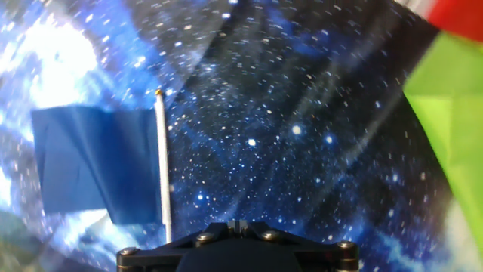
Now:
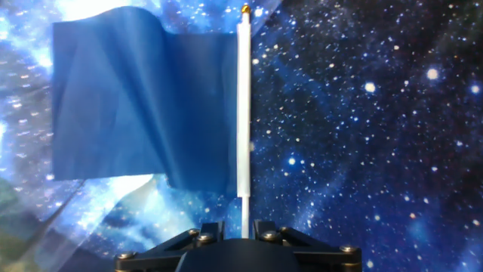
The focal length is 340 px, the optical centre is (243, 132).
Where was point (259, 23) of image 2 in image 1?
[170, 100]
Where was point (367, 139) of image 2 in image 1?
[251, 179]
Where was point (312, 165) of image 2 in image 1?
[214, 199]
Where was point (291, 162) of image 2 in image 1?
[200, 197]
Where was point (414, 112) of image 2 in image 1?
[284, 158]
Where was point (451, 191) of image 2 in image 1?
[312, 215]
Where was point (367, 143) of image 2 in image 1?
[251, 182]
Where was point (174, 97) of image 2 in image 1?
[114, 158]
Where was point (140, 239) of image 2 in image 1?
[104, 252]
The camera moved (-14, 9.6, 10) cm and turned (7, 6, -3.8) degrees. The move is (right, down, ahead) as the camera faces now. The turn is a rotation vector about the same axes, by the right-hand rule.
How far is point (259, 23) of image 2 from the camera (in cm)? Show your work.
Same point in image 1: (170, 100)
Lens distortion: small
Corrected for the turn = (170, 100) rotated by (-7, -6, 3.8) degrees = (133, 135)
Disparity in x = 133 - 259 = -126 px
Pixels from centre = 133 - 243 = -110 px
Depth = (focal length · move right - pixels from centre · move ahead) / disparity = (340 · (-14) - (-110) · 10) / (-126) = (-4760 - (-1100)) / (-126) = -3660 / (-126) = 29.0 cm
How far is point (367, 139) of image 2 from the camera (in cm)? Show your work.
Same point in image 1: (251, 179)
Lens distortion: small
Corrected for the turn = (251, 179) rotated by (-7, -6, 3.8) degrees = (210, 222)
Disparity in x = 210 - 367 = -157 px
Pixels from centre = 210 - 243 = -33 px
Depth = (focal length · move right - pixels from centre · move ahead) / disparity = (340 · (-14) - (-33) · 10) / (-157) = (-4760 - (-330)) / (-157) = -4430 / (-157) = 28.2 cm
